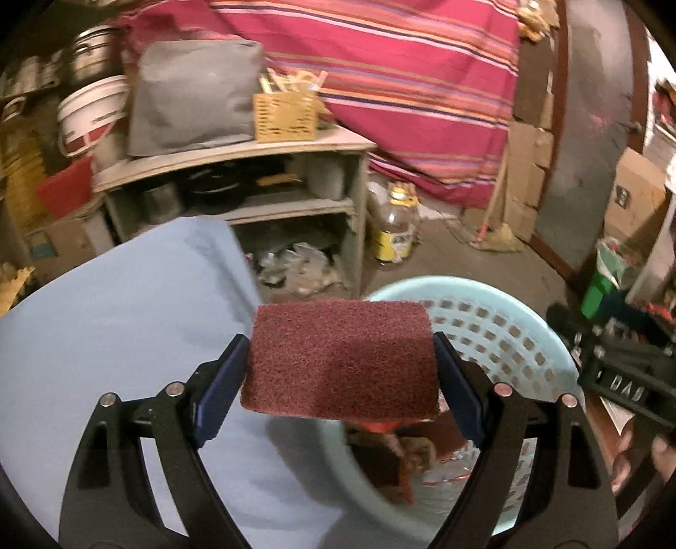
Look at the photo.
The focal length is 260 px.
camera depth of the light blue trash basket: 10.3 inches
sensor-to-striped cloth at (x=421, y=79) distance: 31.8 inches
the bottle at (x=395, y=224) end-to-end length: 13.2 inches
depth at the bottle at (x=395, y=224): 38.6 inches
